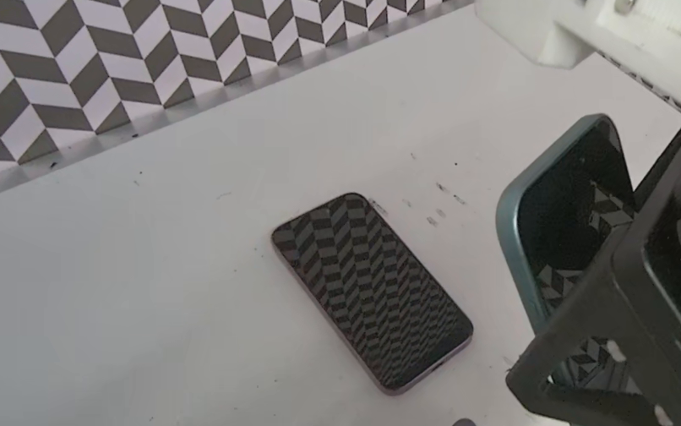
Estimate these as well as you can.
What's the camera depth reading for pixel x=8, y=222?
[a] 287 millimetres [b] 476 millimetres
[b] 476 millimetres
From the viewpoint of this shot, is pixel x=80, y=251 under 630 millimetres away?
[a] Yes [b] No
[a] Yes
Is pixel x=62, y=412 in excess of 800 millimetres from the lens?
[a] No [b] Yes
[a] No
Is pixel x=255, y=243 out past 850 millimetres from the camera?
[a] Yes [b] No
[b] No
